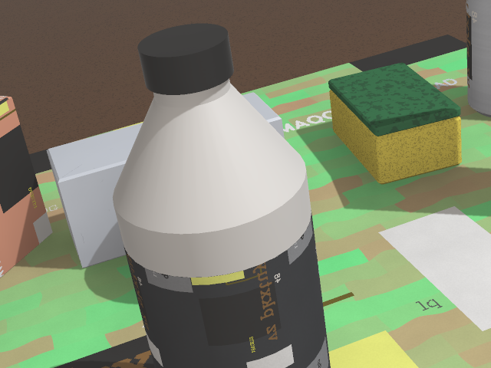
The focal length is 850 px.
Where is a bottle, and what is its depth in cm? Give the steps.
Location: (217, 218)
Edge pixels: (116, 213), (308, 189)
Span in pixels = √((308 − 116)² + (213 − 189)²) = 193 px
Physical span ≈ 6.7 cm
Depth = focal length × physical span ÷ span in pixels = 850 × 6.7 ÷ 193 = 29.5 cm
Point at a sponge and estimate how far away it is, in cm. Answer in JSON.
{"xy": [396, 123], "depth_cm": 50.4}
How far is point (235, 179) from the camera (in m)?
0.276
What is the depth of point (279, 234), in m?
0.285
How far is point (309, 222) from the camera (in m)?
0.302
